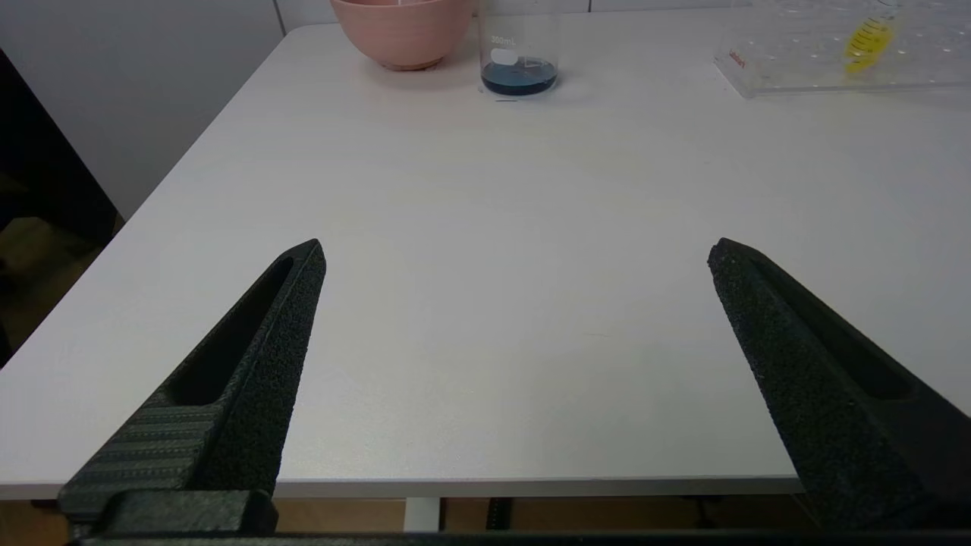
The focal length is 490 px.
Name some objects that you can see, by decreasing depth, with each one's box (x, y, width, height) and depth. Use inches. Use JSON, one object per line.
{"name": "pink bowl", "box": [331, 0, 143, 71], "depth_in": 18.5}
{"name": "glass beaker", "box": [478, 0, 83, 96], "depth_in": 17.0}

